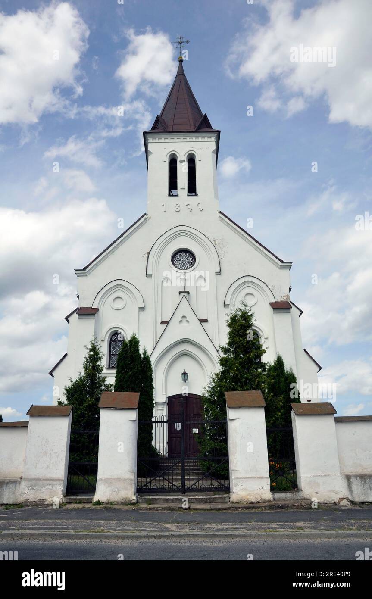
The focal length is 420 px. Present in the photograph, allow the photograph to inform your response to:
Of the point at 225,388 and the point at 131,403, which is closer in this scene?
the point at 131,403

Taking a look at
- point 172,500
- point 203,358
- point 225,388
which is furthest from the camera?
point 203,358

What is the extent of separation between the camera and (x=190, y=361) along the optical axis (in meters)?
18.2

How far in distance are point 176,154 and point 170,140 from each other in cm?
90

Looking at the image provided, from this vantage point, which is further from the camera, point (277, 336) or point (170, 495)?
point (277, 336)

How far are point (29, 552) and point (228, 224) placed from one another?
16904 mm

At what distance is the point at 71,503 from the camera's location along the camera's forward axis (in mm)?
9672

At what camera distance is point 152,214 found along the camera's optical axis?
2080 cm

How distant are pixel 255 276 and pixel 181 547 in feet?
48.3

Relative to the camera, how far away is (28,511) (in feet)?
29.4

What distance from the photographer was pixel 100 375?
14.5m

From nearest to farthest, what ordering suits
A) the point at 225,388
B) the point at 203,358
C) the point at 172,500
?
the point at 172,500
the point at 225,388
the point at 203,358

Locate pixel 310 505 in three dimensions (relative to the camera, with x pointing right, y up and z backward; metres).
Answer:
(2.74, -4.52, -9.28)

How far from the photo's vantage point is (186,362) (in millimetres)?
18188

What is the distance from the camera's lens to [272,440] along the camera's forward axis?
1179cm

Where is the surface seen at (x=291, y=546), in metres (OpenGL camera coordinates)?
(1.43, -3.35, -5.72)

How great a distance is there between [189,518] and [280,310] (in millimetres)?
11706

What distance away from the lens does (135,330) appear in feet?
61.2

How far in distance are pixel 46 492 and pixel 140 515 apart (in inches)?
110

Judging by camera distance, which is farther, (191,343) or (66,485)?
(191,343)

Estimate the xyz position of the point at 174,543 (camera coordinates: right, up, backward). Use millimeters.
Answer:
(-157, -3421, -5926)

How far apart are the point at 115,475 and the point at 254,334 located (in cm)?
690
